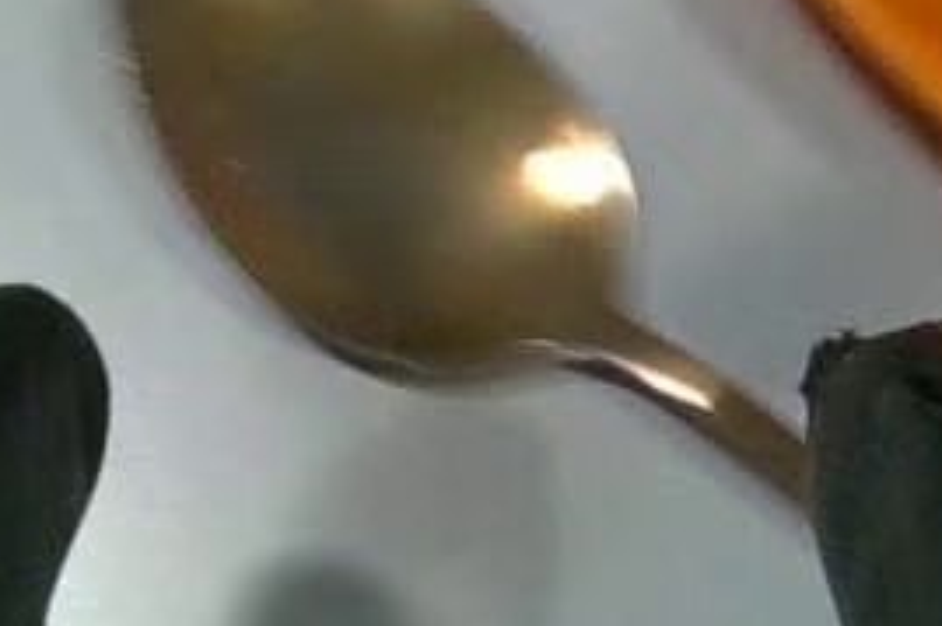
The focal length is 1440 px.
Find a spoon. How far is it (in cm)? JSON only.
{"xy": [372, 141], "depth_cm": 15.2}
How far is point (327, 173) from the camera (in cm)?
15.1
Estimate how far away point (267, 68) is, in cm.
15.7
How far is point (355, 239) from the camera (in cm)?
14.8
